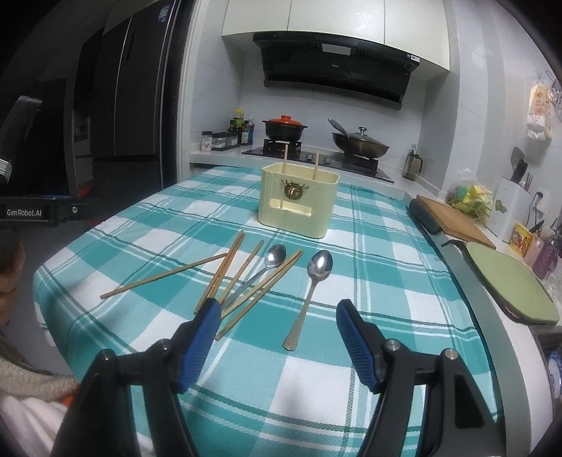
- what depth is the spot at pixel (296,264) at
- 14.7 inches
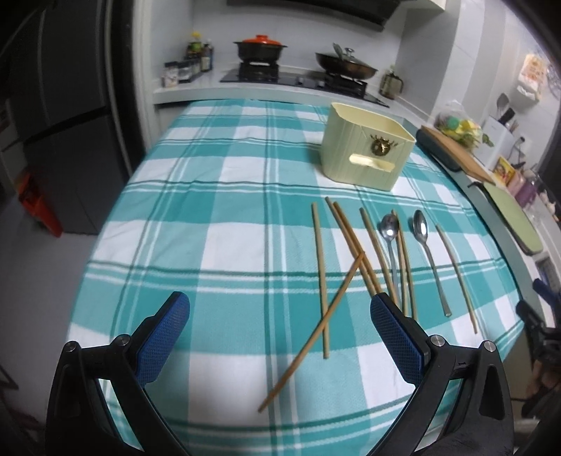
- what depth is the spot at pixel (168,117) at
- 26.6 inches
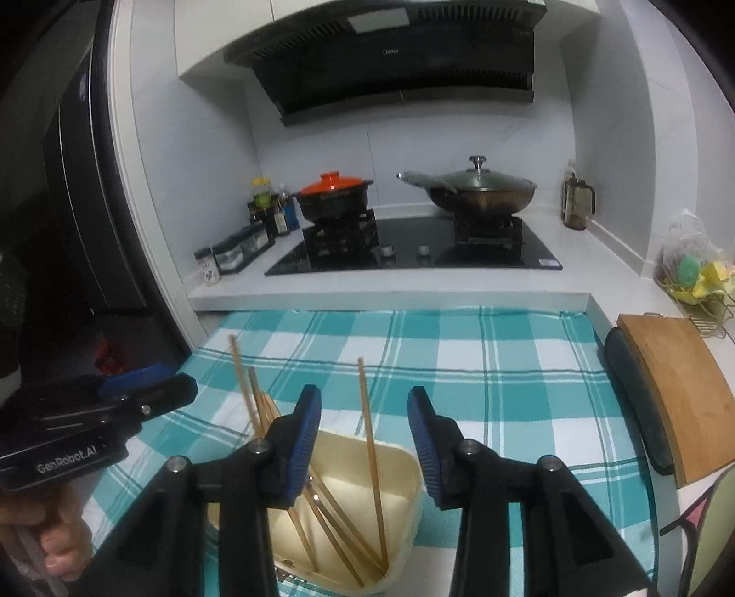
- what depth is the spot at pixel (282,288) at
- 25.3 inches
